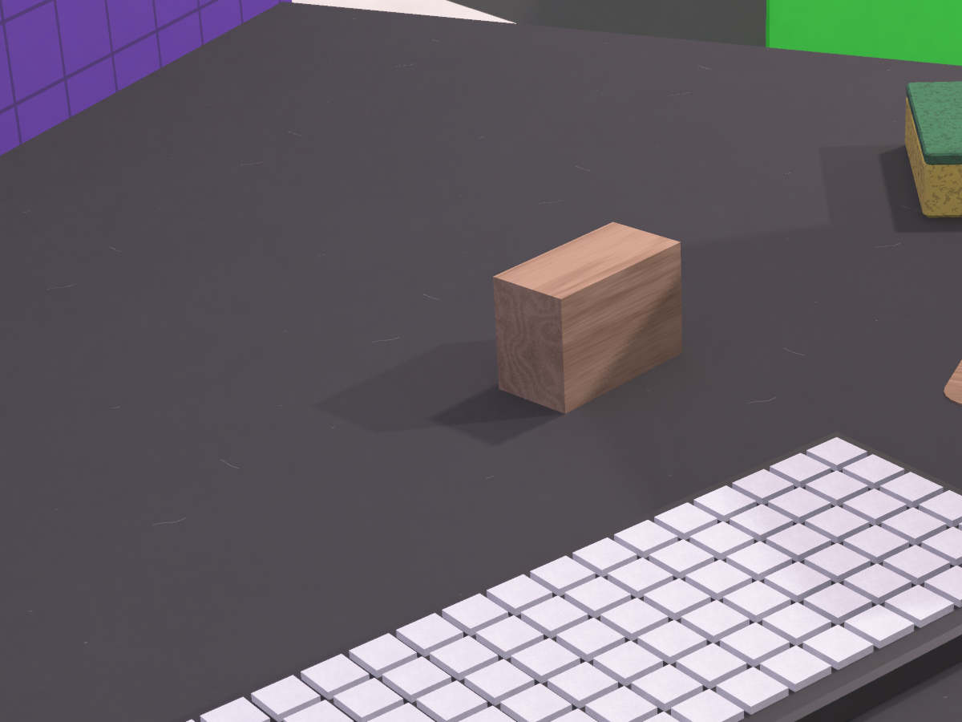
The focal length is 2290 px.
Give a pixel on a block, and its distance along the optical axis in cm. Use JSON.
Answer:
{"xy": [588, 316], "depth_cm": 93.5}

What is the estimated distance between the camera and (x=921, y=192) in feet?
3.662

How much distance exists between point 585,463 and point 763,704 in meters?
0.202

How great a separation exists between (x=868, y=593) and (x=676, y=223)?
0.382 meters

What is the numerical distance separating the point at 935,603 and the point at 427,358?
30.2 centimetres

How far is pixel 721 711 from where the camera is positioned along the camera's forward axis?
71.2 centimetres

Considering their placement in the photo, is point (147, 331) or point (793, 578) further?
point (147, 331)

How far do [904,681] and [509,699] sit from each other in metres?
0.130

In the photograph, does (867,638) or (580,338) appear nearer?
(867,638)

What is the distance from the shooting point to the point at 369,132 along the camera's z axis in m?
1.266

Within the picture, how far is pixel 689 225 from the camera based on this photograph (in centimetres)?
112.0

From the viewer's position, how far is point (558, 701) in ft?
2.368

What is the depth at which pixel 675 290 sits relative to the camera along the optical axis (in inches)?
38.32

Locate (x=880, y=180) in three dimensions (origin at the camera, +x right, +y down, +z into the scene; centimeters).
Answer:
(20.2, -9.2, 116.2)

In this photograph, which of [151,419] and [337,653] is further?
[151,419]

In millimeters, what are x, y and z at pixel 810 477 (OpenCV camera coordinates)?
(121, 43, 847)

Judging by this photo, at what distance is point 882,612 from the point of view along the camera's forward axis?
0.760 meters

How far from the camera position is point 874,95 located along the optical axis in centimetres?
127.9
